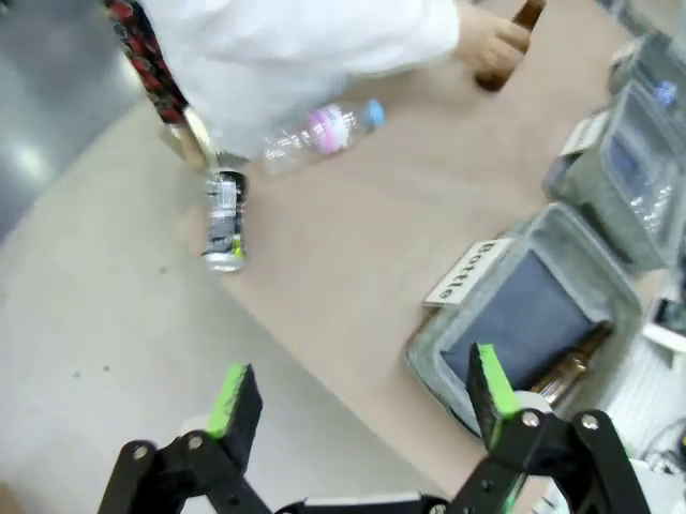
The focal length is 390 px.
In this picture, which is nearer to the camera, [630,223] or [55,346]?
[630,223]

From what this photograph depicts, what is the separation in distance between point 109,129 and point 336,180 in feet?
4.799

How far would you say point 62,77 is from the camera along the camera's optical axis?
4.877 feet

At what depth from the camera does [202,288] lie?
1299 mm

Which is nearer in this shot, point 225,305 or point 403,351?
point 403,351

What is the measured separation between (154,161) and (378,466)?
1.426 m

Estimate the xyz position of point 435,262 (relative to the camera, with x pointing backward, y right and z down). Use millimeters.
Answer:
(-483, 117, 0)

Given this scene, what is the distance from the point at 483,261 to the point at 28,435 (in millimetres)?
1669

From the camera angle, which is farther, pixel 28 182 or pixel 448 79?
pixel 28 182

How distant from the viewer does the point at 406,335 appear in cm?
45.5

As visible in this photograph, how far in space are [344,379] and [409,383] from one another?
7.8cm

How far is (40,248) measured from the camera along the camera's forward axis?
49.15 inches

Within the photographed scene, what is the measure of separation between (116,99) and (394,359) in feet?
5.730

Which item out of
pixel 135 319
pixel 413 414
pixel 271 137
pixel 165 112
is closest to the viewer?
pixel 413 414

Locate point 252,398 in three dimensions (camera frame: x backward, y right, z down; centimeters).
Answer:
(-12.8, -3.2, 4.8)

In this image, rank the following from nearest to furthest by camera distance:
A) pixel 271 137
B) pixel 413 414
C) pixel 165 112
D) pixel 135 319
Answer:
pixel 413 414 → pixel 271 137 → pixel 165 112 → pixel 135 319

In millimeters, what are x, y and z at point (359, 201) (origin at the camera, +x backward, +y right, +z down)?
(-493, 21, -78)

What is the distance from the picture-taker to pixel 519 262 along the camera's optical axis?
0.489 meters

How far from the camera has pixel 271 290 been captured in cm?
45.1

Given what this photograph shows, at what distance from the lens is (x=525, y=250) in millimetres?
492

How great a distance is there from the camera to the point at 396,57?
38.8 centimetres

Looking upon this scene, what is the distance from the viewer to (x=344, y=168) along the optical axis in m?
0.503

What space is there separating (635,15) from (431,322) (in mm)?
2041
